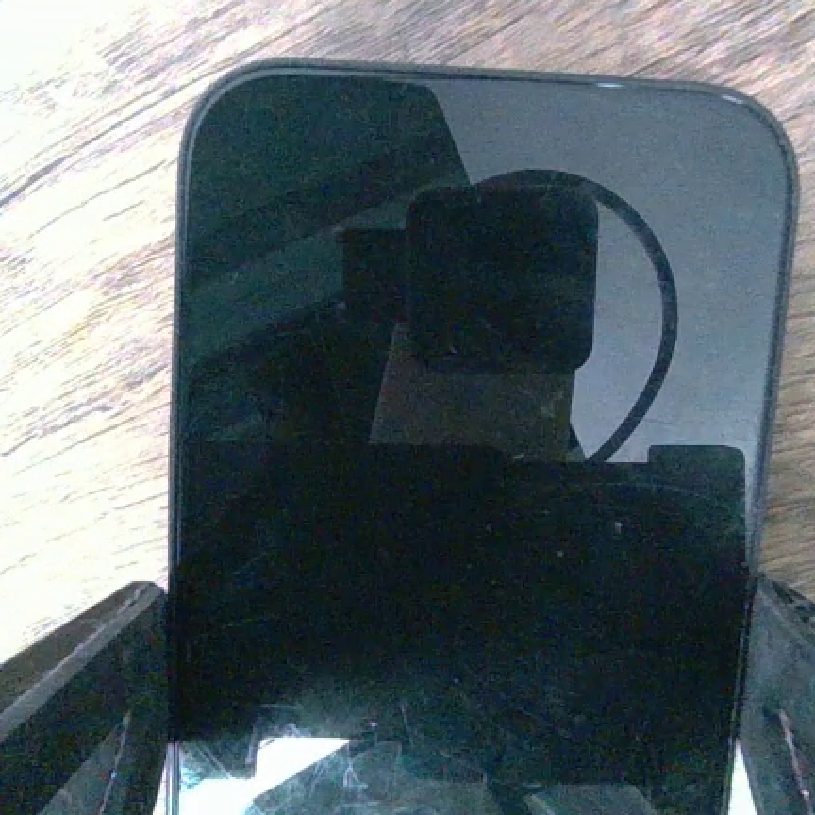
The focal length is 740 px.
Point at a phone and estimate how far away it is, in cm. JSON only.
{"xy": [478, 306], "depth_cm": 8.5}
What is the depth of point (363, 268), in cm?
8.5
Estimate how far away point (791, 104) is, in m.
0.09
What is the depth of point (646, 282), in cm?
8.5
